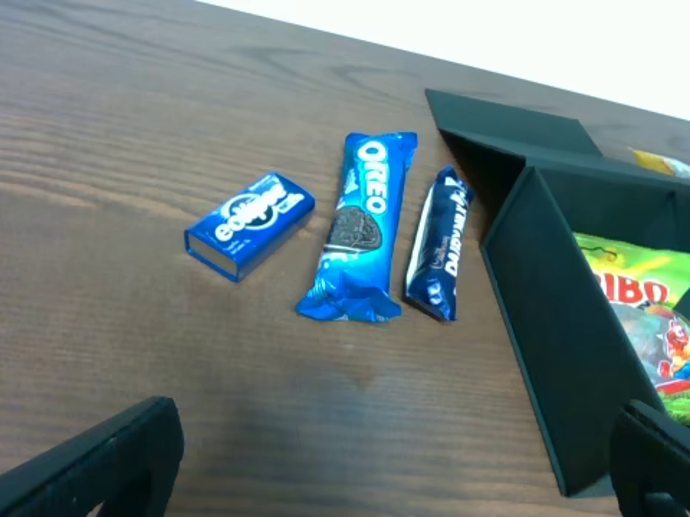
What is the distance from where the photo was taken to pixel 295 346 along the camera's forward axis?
261 millimetres

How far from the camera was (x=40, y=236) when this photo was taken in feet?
0.91

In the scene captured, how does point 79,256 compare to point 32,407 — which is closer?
point 32,407

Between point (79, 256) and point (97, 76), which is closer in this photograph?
point (79, 256)

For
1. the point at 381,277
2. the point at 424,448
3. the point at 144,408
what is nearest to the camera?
the point at 144,408

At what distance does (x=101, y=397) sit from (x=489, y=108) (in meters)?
0.46

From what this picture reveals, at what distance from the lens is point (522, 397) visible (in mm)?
265

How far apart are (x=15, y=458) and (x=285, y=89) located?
0.35m

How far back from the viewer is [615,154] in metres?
0.51

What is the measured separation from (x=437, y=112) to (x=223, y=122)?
0.714ft

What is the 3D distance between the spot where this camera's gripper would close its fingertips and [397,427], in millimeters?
155

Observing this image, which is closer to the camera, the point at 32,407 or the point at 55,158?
the point at 32,407

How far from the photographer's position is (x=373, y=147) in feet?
1.13

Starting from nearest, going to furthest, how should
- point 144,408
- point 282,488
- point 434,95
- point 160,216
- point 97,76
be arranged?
point 144,408, point 282,488, point 160,216, point 97,76, point 434,95

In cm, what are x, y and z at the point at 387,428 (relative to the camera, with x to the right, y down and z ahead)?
(2.2, 8.7, 23.8)

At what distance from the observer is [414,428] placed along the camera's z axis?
0.790 feet

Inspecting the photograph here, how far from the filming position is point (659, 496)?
7.4 centimetres

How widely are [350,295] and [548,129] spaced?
0.38 metres

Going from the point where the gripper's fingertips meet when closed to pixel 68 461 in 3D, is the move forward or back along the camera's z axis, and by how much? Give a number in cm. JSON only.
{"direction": "back", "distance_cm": 2.4}

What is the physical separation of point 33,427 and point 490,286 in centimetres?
26.6

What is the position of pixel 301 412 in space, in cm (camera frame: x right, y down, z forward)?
(-2.1, 7.7, 23.6)

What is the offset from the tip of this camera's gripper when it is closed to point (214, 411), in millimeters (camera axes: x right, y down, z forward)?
(-70, 39, 134)

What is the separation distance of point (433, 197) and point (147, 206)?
197 mm

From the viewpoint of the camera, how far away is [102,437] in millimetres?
78

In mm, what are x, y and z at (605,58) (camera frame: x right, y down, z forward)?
(359, -276, 605)

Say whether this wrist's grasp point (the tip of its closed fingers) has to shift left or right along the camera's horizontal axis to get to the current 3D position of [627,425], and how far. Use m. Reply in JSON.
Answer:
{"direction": "right", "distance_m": 0.045}

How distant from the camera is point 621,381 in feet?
0.66
